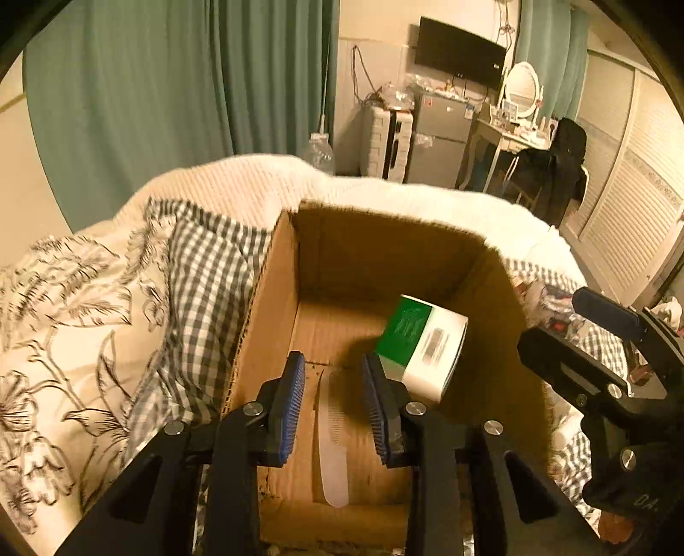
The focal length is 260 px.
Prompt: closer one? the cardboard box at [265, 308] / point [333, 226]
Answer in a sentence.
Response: Depth-wise, of the cardboard box at [265, 308] and point [333, 226], the nearer is the cardboard box at [265, 308].

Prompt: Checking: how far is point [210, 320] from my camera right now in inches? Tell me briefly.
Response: Along the camera's viewing axis, point [210, 320] is 10.8 in out.

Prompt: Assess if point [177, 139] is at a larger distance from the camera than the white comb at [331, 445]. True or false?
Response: true

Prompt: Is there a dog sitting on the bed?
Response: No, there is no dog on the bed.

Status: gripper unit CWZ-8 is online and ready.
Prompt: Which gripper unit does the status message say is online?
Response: The status message says unit CWZ-8 is online.

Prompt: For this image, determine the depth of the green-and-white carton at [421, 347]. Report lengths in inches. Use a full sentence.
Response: The distance between the camera and the green-and-white carton at [421, 347] comes out to 8.4 in.

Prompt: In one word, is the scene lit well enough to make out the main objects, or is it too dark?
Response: Enough

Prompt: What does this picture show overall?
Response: A black gripper reaches into an open cardboard box on a bed, with a small carton and a pale comb inside, in a room with curtains and furniture behind.

